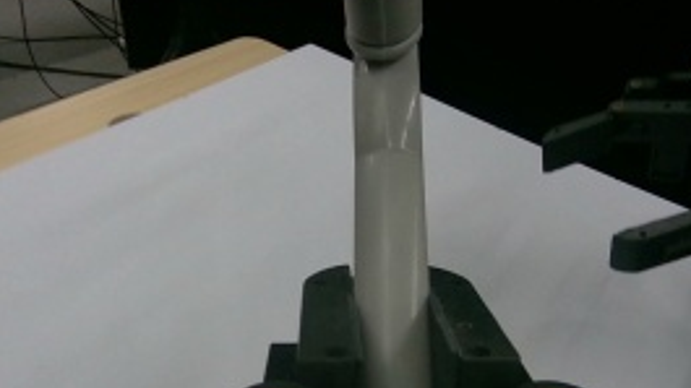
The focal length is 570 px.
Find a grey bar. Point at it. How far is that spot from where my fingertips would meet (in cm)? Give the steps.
Where the fingertips would meet: pixel (384, 311), depth ≈ 11.4 cm
Grey bar: pixel (389, 352), depth ≈ 9.3 cm
Ahead = object depth - fingertip depth = 9.3 - 11.4 = -2.1 cm
Right of the fingertips ≈ -0.1 cm
Down from the fingertips ≈ 0.6 cm
Total distance = √(ahead² + right² + down²) = √((-2.1)² + (-0.1)² + 0.6²) = 2.2 cm
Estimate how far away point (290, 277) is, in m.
0.391
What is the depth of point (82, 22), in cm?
204.7
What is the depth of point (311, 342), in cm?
8.3
